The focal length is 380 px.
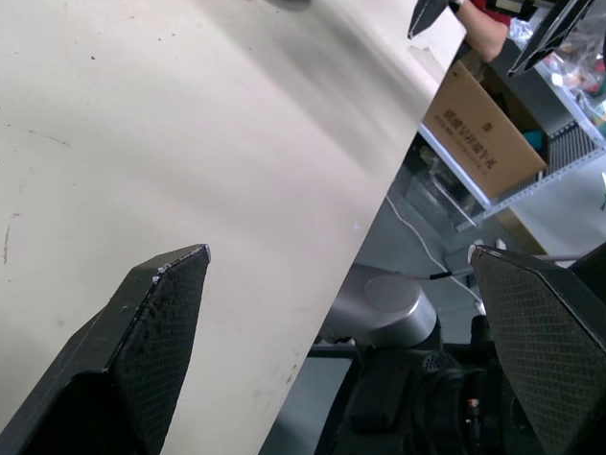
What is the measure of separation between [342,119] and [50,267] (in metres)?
0.213

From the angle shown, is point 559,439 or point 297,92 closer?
point 559,439

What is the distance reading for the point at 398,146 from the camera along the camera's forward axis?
0.309m

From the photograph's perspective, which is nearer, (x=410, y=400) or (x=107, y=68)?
(x=107, y=68)

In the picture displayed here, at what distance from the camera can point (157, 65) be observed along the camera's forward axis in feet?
0.648

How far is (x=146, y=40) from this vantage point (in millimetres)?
201

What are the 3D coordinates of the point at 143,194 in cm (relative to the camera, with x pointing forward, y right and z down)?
(15.9, -6.8, -1.4)

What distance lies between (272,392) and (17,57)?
0.173m

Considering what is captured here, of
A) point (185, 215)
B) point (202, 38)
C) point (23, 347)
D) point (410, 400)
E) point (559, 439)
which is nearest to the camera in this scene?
point (559, 439)

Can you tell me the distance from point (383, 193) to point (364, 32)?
8.08 inches

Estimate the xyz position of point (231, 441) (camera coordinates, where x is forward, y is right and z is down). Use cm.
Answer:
(13.3, -2.5, 7.6)

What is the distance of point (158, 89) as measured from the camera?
0.190 meters

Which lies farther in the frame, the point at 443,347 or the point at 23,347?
the point at 443,347

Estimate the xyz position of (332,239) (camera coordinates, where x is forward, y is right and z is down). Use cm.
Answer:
(21.6, 1.7, 0.7)

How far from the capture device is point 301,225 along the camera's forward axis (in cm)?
20.7

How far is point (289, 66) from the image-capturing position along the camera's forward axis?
270mm

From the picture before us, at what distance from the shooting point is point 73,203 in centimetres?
14.1

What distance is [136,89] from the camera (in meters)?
0.182

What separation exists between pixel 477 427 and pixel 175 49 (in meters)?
0.333

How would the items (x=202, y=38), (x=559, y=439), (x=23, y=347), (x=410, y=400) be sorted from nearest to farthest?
(x=559, y=439) < (x=23, y=347) < (x=202, y=38) < (x=410, y=400)

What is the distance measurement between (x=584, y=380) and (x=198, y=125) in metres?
0.186

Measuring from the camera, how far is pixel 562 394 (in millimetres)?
66

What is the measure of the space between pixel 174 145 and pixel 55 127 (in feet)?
0.161
